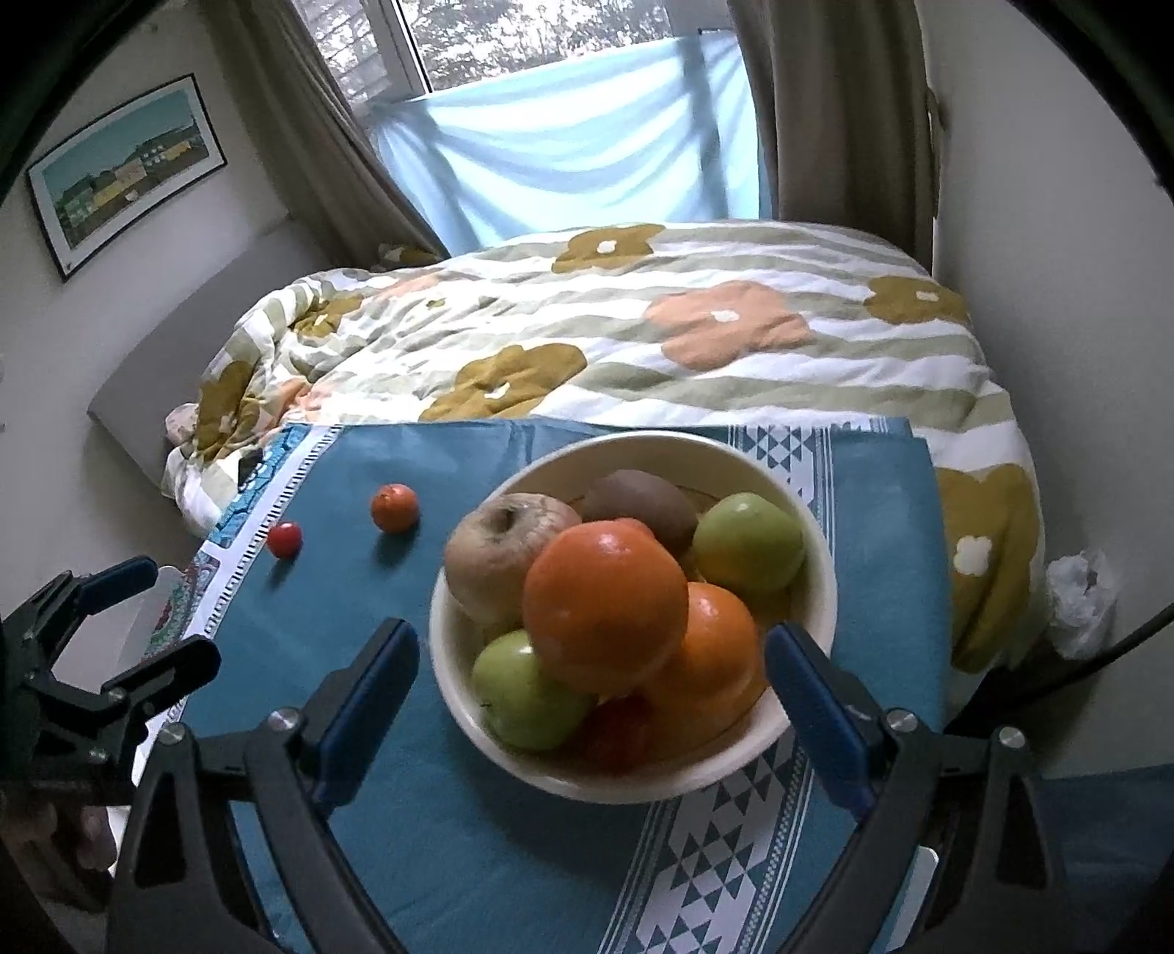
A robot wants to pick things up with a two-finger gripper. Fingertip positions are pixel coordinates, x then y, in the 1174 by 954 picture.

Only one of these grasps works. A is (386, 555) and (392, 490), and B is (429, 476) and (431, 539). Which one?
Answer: A

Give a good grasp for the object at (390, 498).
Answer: [[366, 540], [435, 489]]

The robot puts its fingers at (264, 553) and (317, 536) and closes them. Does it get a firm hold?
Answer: Yes

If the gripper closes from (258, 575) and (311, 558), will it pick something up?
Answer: No

